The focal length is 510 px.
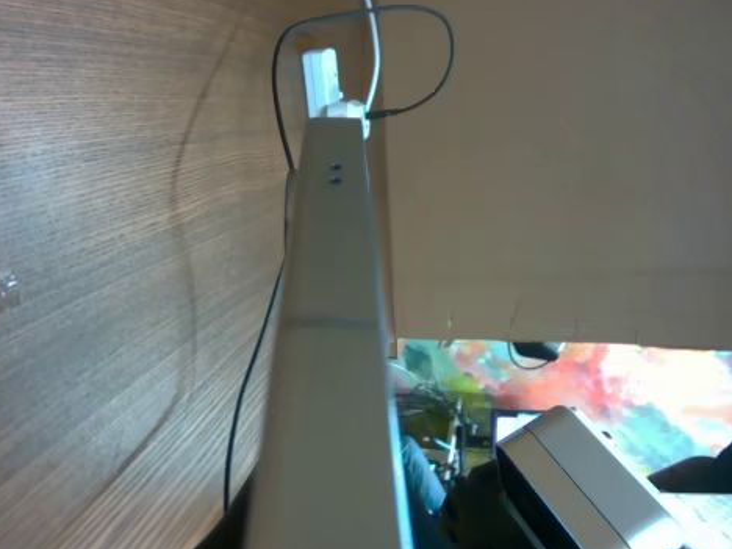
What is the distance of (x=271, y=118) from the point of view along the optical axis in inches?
18.48

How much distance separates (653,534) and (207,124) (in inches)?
13.85

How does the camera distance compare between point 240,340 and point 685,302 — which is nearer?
point 240,340

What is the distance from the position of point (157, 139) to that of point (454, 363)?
227.3 cm

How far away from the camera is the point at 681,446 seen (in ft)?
7.853

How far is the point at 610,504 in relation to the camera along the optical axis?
12.6 centimetres

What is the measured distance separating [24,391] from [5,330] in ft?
0.103

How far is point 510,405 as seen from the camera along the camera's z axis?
246.6 cm

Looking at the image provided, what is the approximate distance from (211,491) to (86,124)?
255 millimetres

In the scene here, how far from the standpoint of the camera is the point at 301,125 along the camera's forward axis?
0.536 meters

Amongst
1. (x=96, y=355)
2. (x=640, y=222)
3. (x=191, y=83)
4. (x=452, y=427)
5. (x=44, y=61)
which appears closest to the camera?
(x=44, y=61)

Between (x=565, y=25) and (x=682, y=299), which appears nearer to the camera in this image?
(x=565, y=25)

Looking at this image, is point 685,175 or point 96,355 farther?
point 685,175

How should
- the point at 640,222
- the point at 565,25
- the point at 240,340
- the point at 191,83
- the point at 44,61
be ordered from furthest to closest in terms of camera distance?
the point at 640,222 > the point at 565,25 > the point at 240,340 > the point at 191,83 > the point at 44,61

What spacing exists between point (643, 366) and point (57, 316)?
2.550 meters

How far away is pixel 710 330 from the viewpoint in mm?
900

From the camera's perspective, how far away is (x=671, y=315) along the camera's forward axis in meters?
0.903

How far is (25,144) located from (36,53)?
0.044 meters

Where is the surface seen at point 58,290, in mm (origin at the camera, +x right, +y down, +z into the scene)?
(-155, 8, 246)

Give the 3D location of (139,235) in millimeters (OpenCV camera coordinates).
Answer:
(-138, -24, 301)

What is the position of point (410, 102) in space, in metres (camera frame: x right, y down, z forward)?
(0.073, -0.289, 0.859)

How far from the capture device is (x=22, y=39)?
0.222m

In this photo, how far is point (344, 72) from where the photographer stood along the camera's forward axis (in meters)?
0.678
